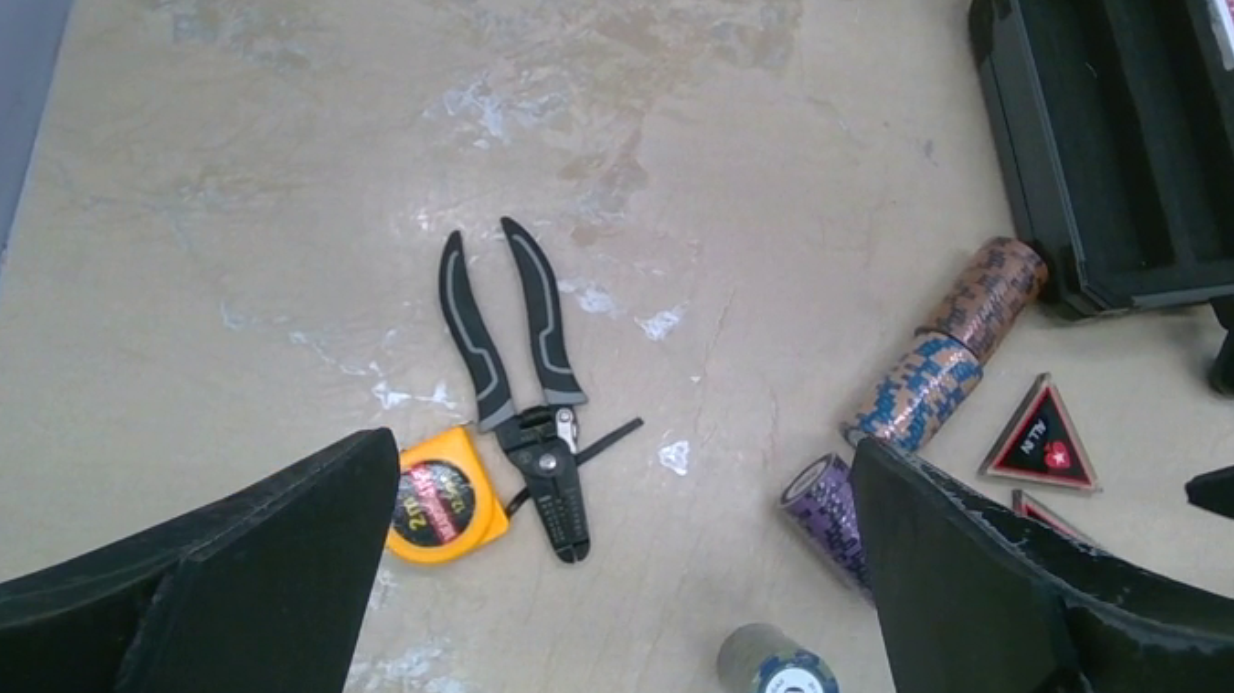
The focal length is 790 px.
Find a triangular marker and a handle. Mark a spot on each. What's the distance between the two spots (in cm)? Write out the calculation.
Triangular marker: pixel (1037, 452), depth ~ 42.9 cm
Handle: pixel (542, 300), depth ~ 40.4 cm
Gap across the image ~ 27.9 cm
Depth gap = 42.9 - 40.4 = 2.5 cm
Distance = sqrt(gap across the image**2 + depth gap**2) = sqrt(27.9**2 + 2.5**2) = 28.0 cm
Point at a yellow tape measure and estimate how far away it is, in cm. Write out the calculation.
Location: (450, 520)
Edges: (408, 451), (458, 557)
Apparent size = sqrt((458 - 408)**2 + (557 - 451)**2) = 117 px
Real size ~ 5.5 cm
Depth = focal length * real size / apparent size = 790 * 5.5 / 117 = 37.1 cm
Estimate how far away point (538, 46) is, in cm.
44.5
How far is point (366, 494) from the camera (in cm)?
13.0
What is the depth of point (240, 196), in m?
0.41
